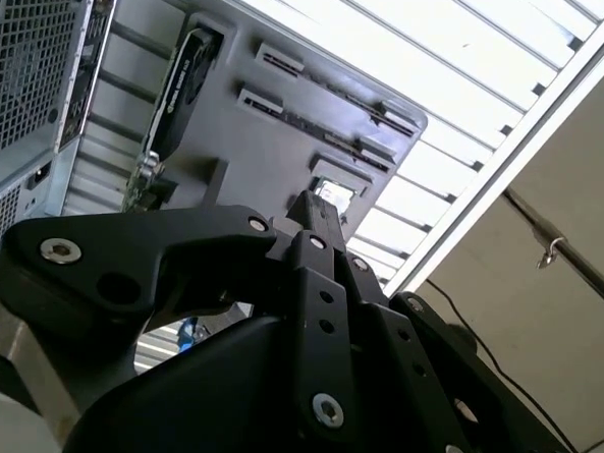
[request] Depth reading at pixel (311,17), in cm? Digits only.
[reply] 31.0
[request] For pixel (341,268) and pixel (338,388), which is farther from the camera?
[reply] pixel (341,268)
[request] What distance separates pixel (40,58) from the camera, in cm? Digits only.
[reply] 22.0
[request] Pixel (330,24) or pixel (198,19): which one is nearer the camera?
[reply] pixel (198,19)
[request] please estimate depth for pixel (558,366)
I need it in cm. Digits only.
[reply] 184.7
